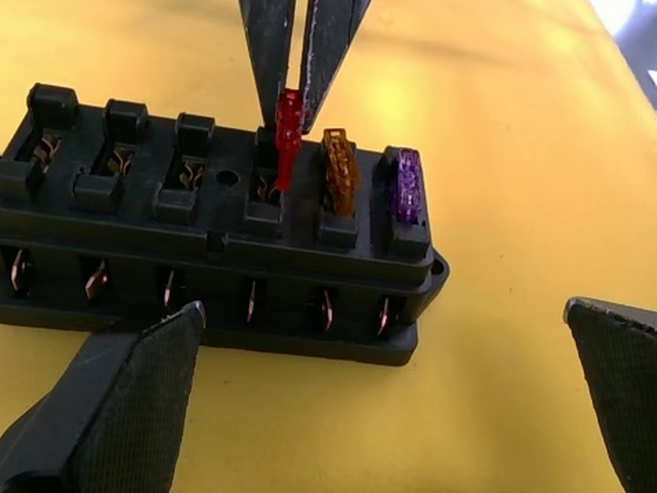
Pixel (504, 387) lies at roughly 12.0 cm from the camera.
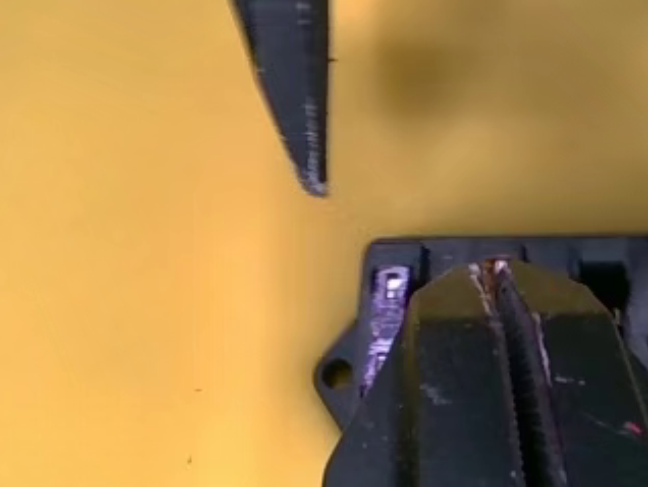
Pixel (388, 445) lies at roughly 6.7 cm from the camera.
